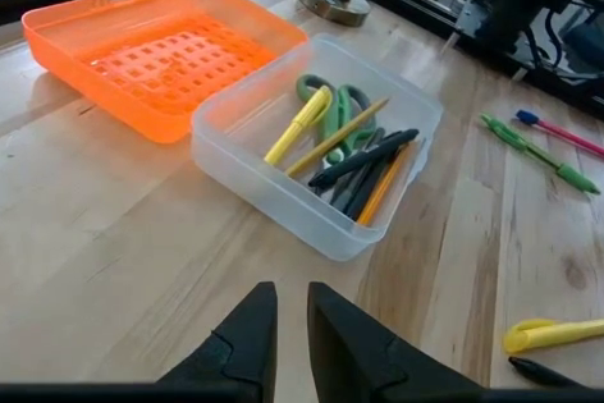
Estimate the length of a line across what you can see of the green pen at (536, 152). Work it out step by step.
Physical size: about 14.4 cm
Opposite edges: (481, 117), (599, 194)
Size in pixels = sqrt((599 - 481)^2 + (194 - 117)^2) = 141 px
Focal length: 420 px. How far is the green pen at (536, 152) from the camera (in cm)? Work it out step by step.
Depth = focal length * physical size / size in pixels = 420 * 14.4 / 141 = 42.9 cm
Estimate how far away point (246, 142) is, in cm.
30.3
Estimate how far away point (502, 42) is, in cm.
59.5
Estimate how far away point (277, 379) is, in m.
0.20
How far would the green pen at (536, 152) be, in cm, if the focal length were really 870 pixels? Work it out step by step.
Depth = focal length * physical size / size in pixels = 870 * 14.4 / 141 = 88.9 cm
